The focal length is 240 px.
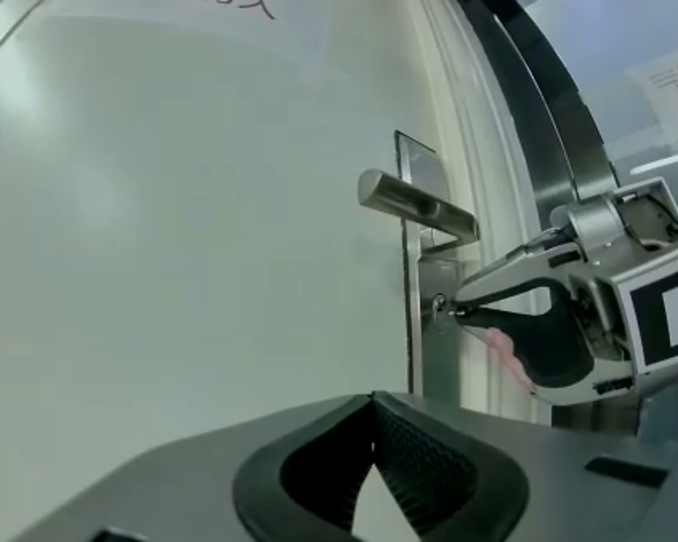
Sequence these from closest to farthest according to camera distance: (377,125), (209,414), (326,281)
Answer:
(209,414), (326,281), (377,125)

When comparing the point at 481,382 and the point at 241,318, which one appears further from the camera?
the point at 481,382

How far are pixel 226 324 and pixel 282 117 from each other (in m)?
0.168

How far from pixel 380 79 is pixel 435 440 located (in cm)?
35.6

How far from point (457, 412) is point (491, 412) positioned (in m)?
0.218

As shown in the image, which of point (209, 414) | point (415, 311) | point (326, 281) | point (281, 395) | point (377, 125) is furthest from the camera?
point (377, 125)

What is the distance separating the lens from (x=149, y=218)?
13.0cm

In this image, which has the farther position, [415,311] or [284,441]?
[415,311]

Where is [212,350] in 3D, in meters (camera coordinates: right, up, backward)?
(-0.077, -0.047, -0.136)

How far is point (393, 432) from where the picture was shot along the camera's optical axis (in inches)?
3.24

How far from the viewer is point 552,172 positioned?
1.341ft

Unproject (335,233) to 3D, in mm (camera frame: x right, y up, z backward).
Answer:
(-3, 30, -193)

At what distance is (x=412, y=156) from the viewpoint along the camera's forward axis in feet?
0.828

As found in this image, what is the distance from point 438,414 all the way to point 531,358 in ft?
0.290

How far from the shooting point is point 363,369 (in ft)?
0.597

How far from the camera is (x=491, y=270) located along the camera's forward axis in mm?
161

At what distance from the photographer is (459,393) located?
22.3cm

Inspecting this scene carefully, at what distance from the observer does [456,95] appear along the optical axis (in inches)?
11.57

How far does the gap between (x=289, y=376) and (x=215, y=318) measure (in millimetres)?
61

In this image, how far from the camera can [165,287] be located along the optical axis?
0.129 metres

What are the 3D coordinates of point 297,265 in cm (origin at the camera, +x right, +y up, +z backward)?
(-3.0, 0.4, -17.2)

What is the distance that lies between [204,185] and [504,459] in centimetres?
20.0

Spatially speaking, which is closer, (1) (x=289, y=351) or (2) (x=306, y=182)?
(1) (x=289, y=351)
